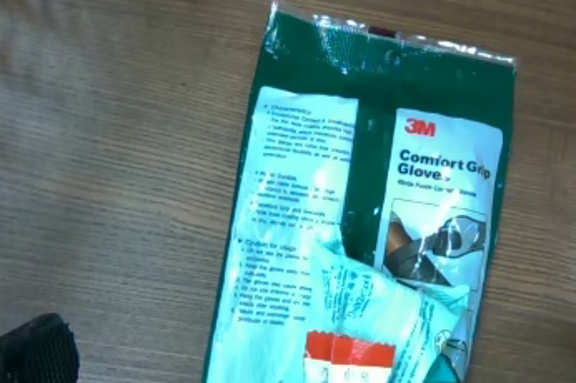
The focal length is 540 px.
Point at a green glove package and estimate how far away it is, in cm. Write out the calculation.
Position in the image: (368, 192)
Opposite edges: (231, 226), (484, 268)
Apparent size = √((484 - 231)² + (268 - 226)²) = 256 px
Real size ≈ 12.5 cm
Distance from the camera = focal length × real size / apparent size = 540 × 12.5 / 256 = 26.4 cm
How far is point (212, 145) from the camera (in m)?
0.274
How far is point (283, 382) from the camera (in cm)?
24.3
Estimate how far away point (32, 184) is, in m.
0.259
